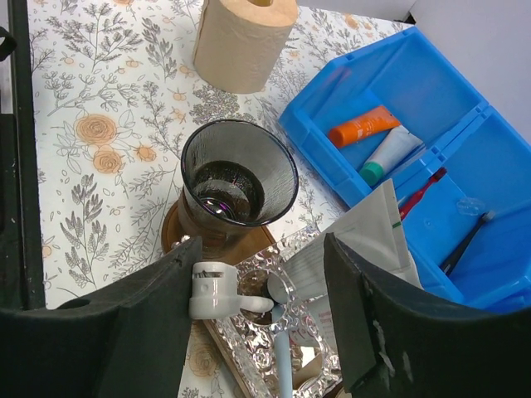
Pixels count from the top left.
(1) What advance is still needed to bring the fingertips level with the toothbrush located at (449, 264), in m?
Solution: 0.129 m along the approach axis.
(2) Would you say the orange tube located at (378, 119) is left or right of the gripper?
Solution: From what I can see, right.
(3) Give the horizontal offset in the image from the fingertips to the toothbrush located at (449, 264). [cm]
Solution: For the toothbrush located at (449, 264): 24.0 cm to the right.
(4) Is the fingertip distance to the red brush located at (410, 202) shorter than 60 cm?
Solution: yes
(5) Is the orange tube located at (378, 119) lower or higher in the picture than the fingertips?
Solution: In the picture, the orange tube located at (378, 119) appears higher than the fingertips.
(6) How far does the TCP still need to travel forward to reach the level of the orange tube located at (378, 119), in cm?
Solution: 31.9 cm forward.
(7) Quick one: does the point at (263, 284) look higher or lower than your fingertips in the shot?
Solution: In the shot, the point at (263, 284) appears lower than the fingertips.
